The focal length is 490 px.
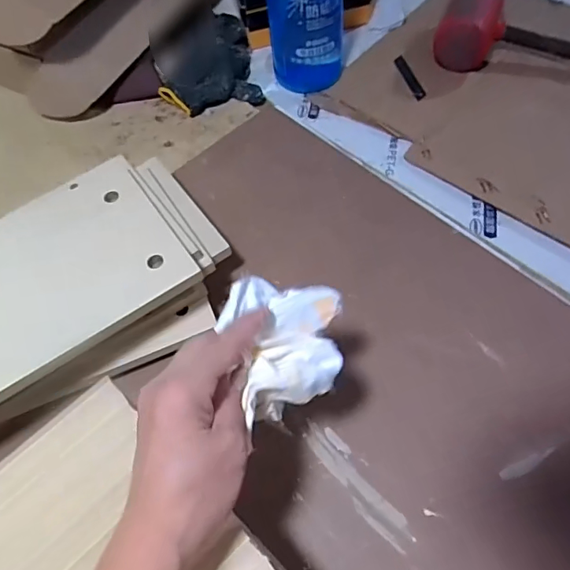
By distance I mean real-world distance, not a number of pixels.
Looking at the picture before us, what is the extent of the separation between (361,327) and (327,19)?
41.5cm

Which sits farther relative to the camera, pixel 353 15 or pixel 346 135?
pixel 353 15

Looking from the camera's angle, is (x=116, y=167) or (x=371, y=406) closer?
(x=371, y=406)

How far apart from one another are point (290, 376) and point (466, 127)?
20.09 inches

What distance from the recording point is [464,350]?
48.5 cm

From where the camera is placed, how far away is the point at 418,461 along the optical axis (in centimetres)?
44.5

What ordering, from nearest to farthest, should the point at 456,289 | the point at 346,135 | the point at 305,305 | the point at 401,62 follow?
the point at 305,305 → the point at 456,289 → the point at 346,135 → the point at 401,62

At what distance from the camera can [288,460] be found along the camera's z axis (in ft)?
1.460

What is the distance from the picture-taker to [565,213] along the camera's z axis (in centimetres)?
58.7

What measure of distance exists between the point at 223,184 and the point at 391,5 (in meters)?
0.447

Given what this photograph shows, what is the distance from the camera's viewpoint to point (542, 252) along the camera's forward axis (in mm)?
564

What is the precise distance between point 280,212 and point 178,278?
0.193 m

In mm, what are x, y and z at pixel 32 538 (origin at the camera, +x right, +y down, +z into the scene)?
(-166, 167, 320)

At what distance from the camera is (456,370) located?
479 mm

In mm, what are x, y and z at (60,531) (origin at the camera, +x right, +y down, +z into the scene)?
(-149, 163, 323)

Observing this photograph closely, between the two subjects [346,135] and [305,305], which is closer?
[305,305]

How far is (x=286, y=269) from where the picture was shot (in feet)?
1.776

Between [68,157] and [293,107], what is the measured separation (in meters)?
0.324

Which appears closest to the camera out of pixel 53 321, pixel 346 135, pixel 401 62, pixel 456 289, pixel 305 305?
pixel 305 305

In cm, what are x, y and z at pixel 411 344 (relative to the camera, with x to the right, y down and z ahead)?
(12.9, 6.0, 49.5)

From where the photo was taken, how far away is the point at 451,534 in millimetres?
413

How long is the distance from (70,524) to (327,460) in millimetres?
216

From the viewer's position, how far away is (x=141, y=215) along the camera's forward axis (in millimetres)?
467
